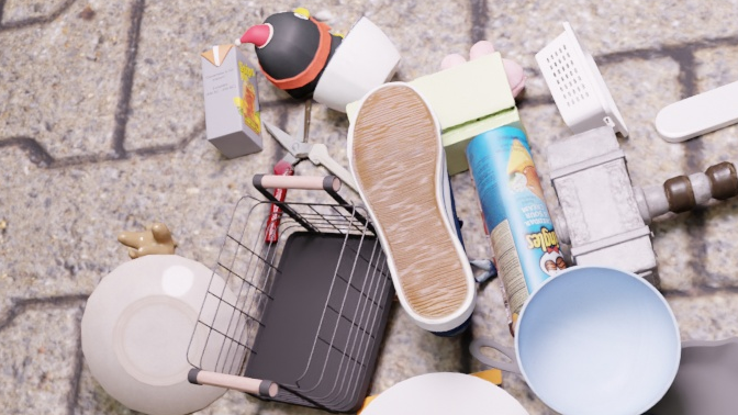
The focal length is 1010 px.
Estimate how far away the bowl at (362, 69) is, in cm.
120.2
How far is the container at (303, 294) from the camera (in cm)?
109.0
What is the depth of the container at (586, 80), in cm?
111.6
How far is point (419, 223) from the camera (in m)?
1.018
